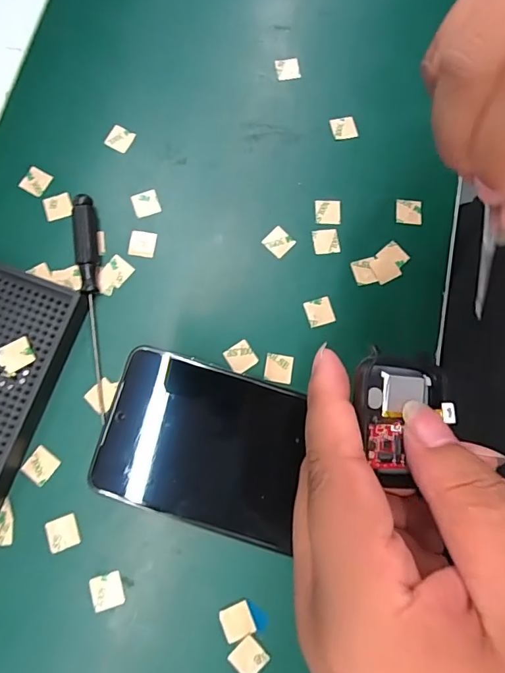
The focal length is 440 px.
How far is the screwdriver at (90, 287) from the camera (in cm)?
25.4
